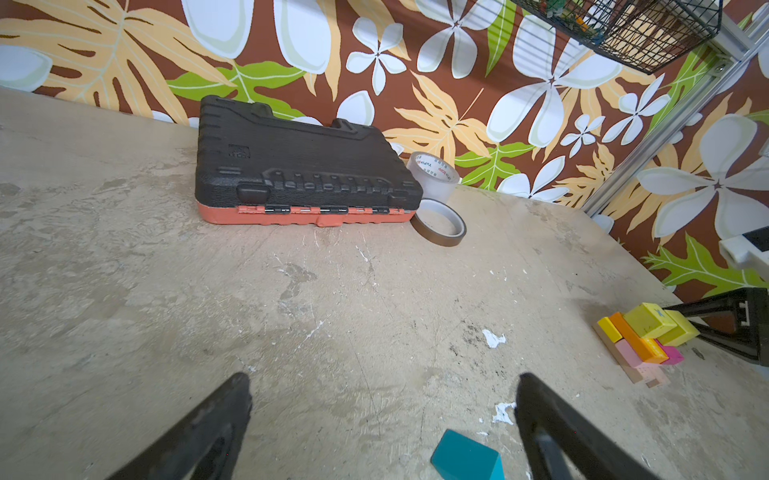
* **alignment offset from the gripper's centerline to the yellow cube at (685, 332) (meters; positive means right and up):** (+0.352, -0.143)
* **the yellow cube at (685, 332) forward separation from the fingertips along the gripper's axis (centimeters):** 16.5
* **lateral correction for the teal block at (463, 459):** right
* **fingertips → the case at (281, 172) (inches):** 9.6
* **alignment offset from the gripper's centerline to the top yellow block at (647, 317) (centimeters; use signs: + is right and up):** (+31.9, -13.6)
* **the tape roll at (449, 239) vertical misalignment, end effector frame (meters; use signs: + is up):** -0.090
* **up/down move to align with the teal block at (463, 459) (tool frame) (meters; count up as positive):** -0.134
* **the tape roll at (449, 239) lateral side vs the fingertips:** right
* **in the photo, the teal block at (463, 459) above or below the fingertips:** below
